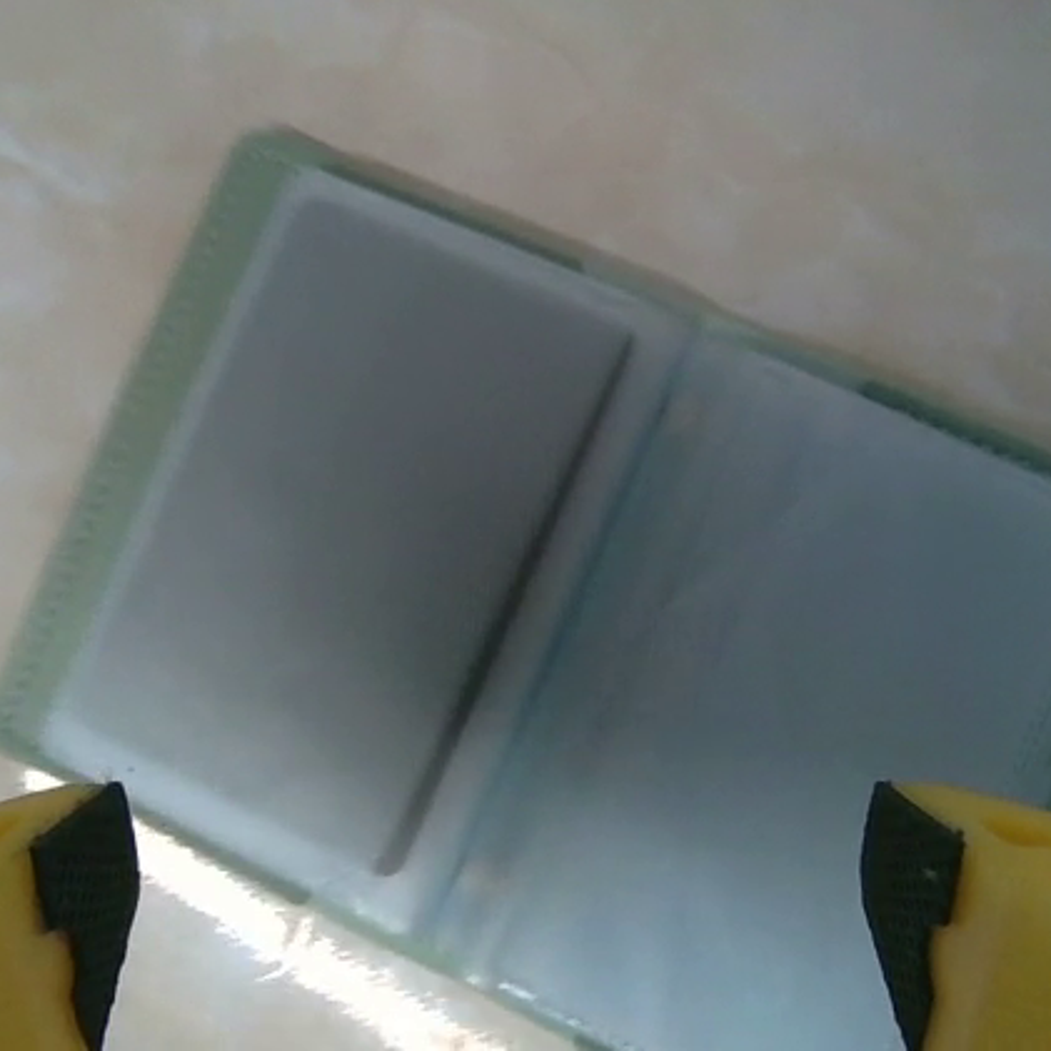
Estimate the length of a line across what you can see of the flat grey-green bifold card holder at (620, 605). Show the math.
True size ≈ 10.5 cm
Edge pixels: (478, 984), (759, 333)
Size in pixels = √((759 − 478)² + (984 − 333)²) = 709 px
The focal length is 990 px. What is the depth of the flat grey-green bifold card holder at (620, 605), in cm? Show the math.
Depth = focal length × true size / size in pixels = 990 × 10.5 / 709 = 14.7 cm
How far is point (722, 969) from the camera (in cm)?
13.6
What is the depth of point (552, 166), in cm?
15.1
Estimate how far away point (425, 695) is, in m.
0.147
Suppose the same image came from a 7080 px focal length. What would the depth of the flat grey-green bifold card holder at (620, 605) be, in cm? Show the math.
Depth = focal length × true size / size in pixels = 7080 × 10.5 / 709 = 104.9 cm
